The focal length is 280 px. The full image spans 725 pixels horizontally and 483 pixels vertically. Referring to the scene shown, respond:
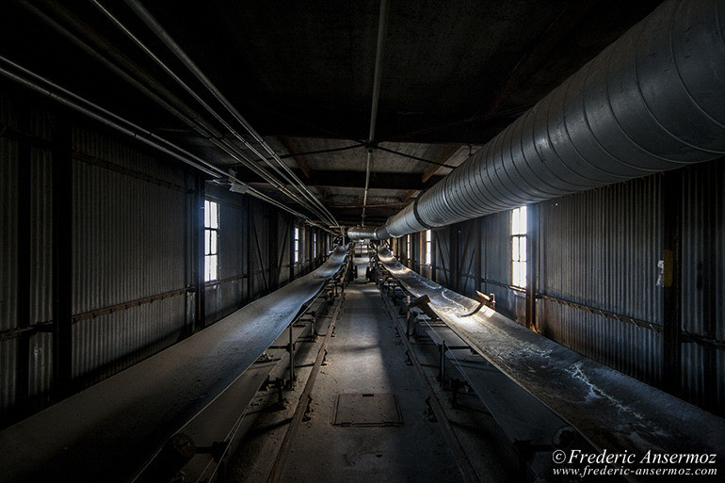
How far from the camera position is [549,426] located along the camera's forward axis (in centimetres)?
270

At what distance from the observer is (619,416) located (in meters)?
1.97

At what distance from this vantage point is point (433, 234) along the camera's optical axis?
9969 mm

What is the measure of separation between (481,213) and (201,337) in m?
3.98

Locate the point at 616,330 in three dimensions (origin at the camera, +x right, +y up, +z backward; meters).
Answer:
(2.66, -0.94, -2.89)

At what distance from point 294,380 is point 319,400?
611 millimetres

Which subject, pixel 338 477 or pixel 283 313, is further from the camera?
pixel 283 313

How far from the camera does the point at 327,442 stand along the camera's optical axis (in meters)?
2.79

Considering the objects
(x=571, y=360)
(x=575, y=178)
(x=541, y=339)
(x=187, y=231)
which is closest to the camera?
(x=575, y=178)

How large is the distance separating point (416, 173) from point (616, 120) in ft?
14.6

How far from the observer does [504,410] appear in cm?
295

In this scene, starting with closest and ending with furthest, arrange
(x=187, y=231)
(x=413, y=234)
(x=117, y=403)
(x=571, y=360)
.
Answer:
1. (x=117, y=403)
2. (x=571, y=360)
3. (x=187, y=231)
4. (x=413, y=234)

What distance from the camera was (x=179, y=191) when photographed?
4.34m

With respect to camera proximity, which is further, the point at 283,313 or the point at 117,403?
the point at 283,313

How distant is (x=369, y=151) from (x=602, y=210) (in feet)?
8.74

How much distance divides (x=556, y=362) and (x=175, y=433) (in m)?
3.27

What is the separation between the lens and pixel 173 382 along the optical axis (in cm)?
266

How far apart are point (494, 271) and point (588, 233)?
237 centimetres

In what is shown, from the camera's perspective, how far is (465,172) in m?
2.82

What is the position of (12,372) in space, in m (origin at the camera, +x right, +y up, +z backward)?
(-2.84, -1.06, -2.25)

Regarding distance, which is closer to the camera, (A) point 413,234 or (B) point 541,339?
(B) point 541,339

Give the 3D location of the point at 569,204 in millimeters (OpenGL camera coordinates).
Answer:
(2665, 474, -3564)

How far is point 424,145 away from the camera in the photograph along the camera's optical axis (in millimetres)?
4098
